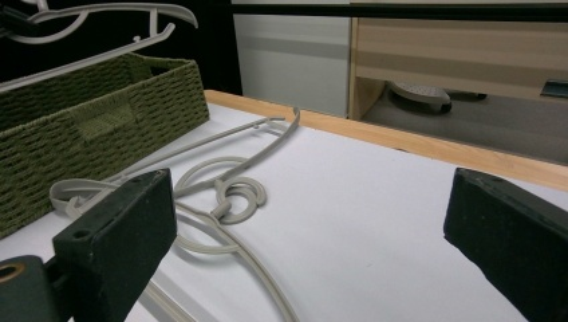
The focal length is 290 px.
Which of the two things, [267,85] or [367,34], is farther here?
[267,85]

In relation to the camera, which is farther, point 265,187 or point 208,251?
point 265,187

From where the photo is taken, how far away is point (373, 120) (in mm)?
1736

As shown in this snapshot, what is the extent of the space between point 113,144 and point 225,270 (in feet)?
0.941

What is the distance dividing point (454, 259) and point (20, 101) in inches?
29.20

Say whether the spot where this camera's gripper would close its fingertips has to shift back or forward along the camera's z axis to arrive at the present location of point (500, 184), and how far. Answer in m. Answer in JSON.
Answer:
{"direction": "back", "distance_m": 0.033}

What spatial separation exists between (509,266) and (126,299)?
0.093 metres

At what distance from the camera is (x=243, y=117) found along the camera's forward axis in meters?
0.593

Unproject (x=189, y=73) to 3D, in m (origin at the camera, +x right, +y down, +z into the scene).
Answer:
(-0.171, -0.159, 0.529)

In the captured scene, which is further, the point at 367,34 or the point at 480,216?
the point at 367,34

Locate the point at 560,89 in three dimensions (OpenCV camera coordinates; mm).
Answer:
(1045, -269, 1093)

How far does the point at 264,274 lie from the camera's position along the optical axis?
0.290m

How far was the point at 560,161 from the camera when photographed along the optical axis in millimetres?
1291

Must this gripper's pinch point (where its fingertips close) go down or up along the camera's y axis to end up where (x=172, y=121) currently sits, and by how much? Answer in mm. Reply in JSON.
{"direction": "up", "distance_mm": 77}

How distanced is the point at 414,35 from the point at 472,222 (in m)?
1.419

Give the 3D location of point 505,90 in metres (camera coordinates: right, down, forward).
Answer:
(0.927, -0.293, 1.206)

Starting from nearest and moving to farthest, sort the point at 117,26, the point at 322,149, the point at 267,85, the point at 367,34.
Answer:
the point at 322,149, the point at 117,26, the point at 367,34, the point at 267,85

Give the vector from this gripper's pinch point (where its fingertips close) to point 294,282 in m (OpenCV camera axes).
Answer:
(0.002, 0.113, 0.174)

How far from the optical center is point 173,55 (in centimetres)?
136.4

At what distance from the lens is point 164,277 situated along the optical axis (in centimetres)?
30.3

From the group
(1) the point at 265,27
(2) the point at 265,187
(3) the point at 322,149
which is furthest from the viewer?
(1) the point at 265,27

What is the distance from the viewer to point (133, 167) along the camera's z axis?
18.78 inches

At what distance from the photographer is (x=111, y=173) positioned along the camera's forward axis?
0.458 m

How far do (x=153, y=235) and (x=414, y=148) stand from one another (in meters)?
0.477

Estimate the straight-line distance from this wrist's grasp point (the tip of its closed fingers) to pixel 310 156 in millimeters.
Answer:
349

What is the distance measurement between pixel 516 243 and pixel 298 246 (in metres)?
0.266

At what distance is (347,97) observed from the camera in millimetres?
1574
